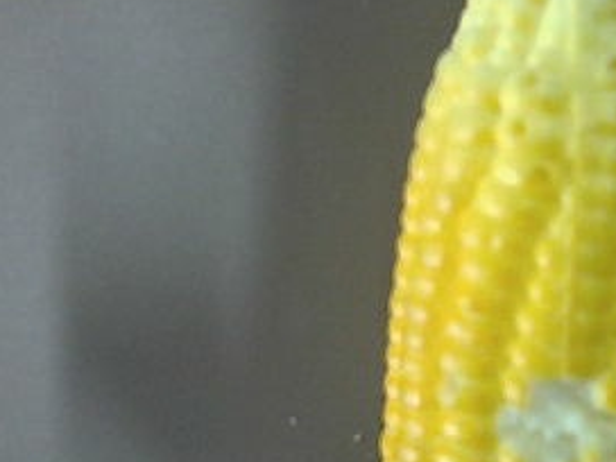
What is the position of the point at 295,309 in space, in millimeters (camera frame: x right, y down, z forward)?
(-2, 12, 164)

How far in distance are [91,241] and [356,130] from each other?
0.043 metres

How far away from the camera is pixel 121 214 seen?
16.3 cm

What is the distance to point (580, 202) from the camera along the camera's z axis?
0.111 meters

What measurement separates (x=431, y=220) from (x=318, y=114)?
40 millimetres

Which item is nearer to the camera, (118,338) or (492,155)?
(492,155)

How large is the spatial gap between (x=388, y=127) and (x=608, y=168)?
0.052 meters

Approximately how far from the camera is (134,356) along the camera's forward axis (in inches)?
6.59

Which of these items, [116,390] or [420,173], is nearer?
[420,173]

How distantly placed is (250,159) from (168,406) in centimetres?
4.1

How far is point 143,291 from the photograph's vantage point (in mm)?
165

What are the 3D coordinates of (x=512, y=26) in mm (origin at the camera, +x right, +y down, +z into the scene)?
(23, -23, 117)

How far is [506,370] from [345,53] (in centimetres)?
6.0

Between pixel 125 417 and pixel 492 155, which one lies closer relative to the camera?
pixel 492 155

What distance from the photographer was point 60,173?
162 millimetres

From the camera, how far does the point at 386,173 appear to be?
0.159m

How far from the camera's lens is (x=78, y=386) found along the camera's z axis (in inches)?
6.66

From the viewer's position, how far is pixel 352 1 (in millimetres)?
154

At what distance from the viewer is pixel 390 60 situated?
0.155m

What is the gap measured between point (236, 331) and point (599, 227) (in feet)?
0.232

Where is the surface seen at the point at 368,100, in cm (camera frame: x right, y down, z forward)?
(0.9, -1.9, 15.7)
